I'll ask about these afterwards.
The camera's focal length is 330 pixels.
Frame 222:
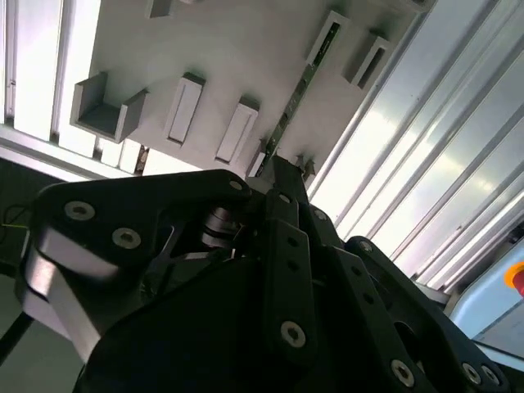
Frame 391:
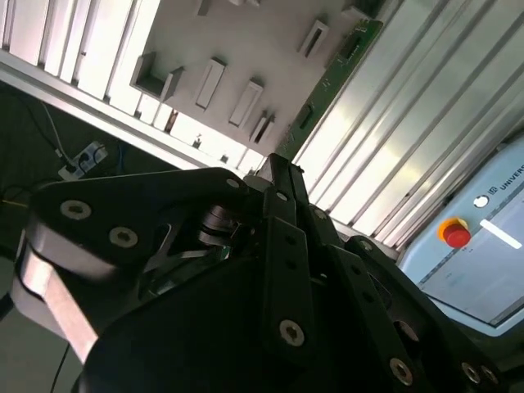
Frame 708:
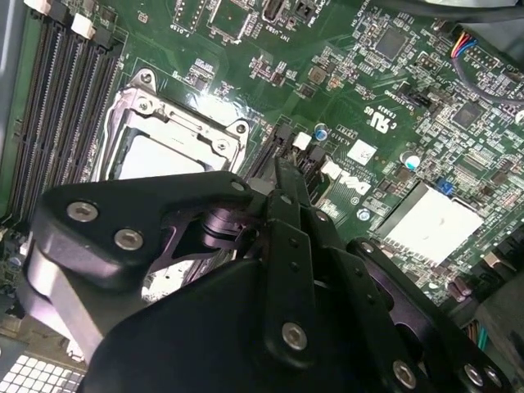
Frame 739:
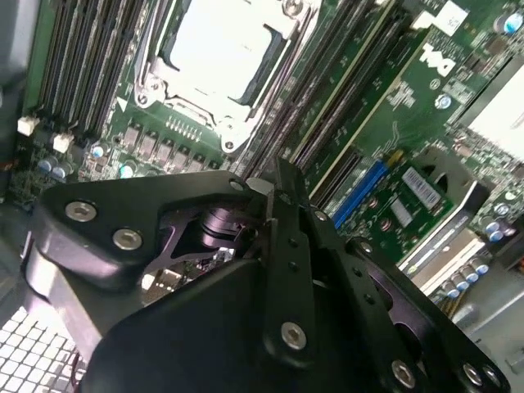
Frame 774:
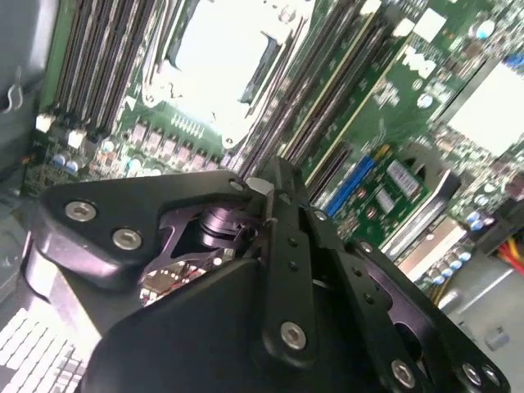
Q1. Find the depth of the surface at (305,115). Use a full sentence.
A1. From the lens, the surface at (305,115) is about 20.3 centimetres away.

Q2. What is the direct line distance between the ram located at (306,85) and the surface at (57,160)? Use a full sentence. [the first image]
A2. A string stretched from the ram located at (306,85) to the surface at (57,160) would measure 24.6 centimetres.

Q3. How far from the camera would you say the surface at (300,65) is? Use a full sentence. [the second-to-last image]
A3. The distance from the camera to the surface at (300,65) is 17.3 centimetres.

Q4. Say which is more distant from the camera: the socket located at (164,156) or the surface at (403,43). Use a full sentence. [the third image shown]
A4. In terms of distance to the camera, between the socket located at (164,156) and the surface at (403,43) the larger belongs to the socket located at (164,156).

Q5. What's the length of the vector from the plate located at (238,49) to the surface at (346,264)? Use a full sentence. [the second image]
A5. distance from the plate located at (238,49) to the surface at (346,264) is roughly 31.3 centimetres

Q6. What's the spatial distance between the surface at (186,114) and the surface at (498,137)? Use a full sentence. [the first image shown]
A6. A straight line from the surface at (186,114) to the surface at (498,137) would be 26.7 centimetres long.

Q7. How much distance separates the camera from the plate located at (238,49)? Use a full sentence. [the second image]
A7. Along the camera's viewing axis, the plate located at (238,49) is 35.0 centimetres out.

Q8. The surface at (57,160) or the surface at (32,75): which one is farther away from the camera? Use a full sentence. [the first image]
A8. Between the surface at (57,160) and the surface at (32,75), the greater distance from the camera belongs to the surface at (57,160).

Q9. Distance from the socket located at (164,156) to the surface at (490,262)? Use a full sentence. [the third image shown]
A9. The direct distance between the surface at (490,262) and the socket located at (164,156) works out to 21.9 centimetres.

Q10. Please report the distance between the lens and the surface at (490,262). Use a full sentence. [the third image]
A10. The camera sees the surface at (490,262) at a depth of 21.3 centimetres.

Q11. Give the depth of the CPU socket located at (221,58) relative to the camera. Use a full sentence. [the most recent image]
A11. Along the camera's viewing axis, the CPU socket located at (221,58) is 18.4 centimetres out.

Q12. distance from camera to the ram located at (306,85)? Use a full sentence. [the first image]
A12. The depth of the ram located at (306,85) is 24.0 centimetres.

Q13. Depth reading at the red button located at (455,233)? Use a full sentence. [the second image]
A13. Along the camera's viewing axis, the red button located at (455,233) is 39.8 centimetres out.

